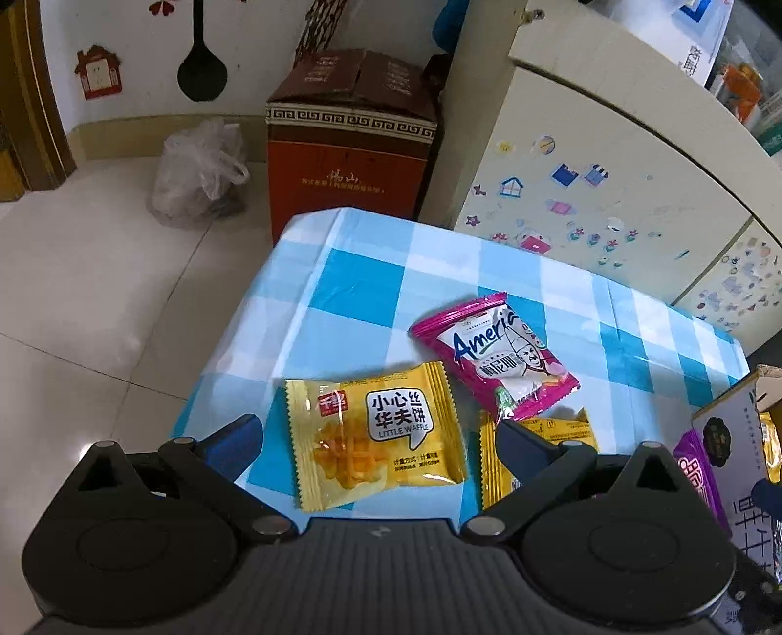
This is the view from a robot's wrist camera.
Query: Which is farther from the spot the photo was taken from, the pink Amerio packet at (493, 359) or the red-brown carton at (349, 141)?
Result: red-brown carton
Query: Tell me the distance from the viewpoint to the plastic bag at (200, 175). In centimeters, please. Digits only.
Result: 49.9
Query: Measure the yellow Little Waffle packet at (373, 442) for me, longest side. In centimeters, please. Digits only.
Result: 8.4
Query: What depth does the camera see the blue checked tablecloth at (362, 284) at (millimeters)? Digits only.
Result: 234
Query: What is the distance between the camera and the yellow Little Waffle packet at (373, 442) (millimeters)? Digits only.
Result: 168
